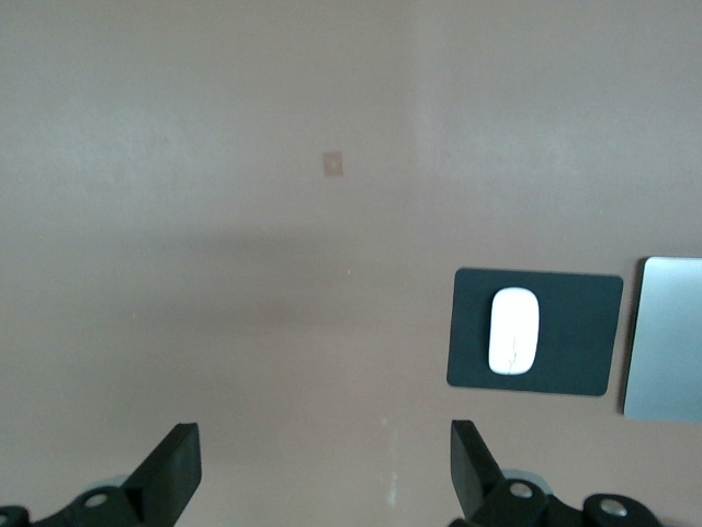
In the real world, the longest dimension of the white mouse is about 11.3 cm.
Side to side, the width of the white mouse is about 5.9 cm.
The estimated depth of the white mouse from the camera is 53.5 cm.
